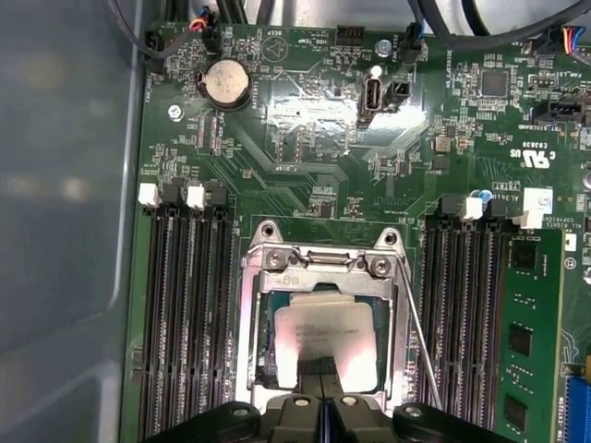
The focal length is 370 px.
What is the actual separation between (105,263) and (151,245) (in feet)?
0.068

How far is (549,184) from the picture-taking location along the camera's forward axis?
6.52 inches

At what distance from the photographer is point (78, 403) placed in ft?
0.463

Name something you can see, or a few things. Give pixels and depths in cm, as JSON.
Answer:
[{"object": "cpu cover", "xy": [256, 323], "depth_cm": 16.5}, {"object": "green module", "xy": [531, 333], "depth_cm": 14.2}]

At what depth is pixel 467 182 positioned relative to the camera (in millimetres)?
167

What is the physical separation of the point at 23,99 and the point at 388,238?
14.3 centimetres

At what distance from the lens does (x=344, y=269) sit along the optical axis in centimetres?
16.1

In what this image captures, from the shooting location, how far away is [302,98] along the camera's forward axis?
0.170m

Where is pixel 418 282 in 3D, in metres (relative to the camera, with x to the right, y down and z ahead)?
(0.056, 0.026, 0.164)

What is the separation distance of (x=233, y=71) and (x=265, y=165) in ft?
0.146

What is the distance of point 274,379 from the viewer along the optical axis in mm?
160

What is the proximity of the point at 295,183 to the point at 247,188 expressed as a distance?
23 millimetres

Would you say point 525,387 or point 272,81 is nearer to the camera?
point 525,387

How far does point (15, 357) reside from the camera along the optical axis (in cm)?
10.7

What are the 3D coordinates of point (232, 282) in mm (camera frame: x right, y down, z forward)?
(-28, 26, 166)

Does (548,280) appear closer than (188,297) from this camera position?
Yes

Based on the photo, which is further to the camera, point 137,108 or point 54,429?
point 137,108

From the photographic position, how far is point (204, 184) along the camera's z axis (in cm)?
16.9
